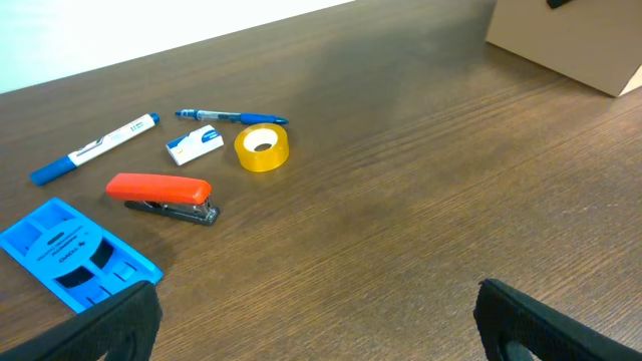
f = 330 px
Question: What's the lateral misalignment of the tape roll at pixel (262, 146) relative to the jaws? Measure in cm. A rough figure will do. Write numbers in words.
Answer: six centimetres to the left

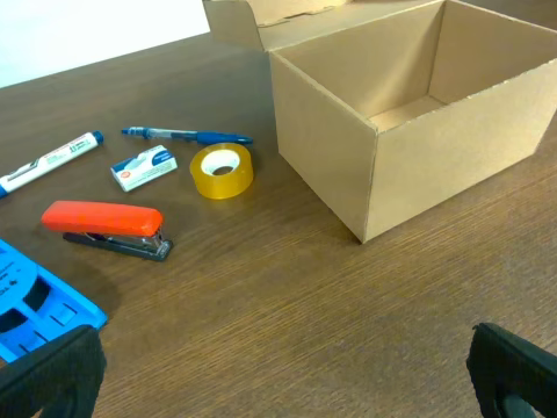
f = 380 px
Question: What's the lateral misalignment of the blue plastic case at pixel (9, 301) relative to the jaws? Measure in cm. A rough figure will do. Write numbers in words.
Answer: eighteen centimetres to the left

